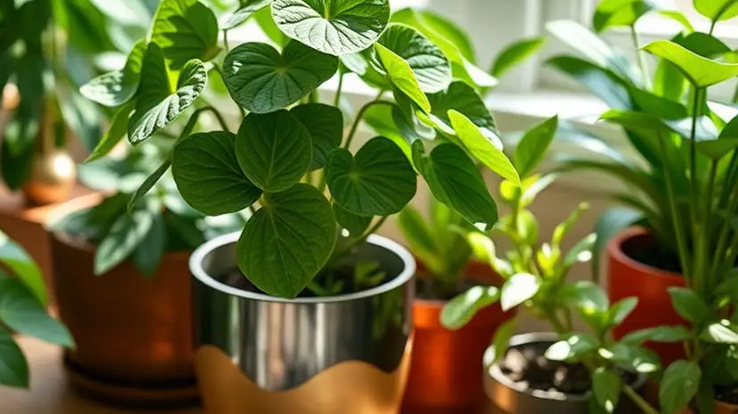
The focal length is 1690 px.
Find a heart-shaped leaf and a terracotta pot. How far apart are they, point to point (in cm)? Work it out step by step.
Heart-shaped leaf: at (275, 75), depth ≈ 125.5 cm
Terracotta pot: at (125, 326), depth ≈ 161.7 cm
Offset across the image ≈ 26.5 cm
Depth offset = 161.7 − 125.5 = 36.2 cm
Total distance = √(offset across the image² + depth offset²) = √(26.5² + 36.2²) = 44.9 cm
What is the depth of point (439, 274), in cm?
163.4
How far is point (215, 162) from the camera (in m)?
1.276
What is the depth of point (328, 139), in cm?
130.9
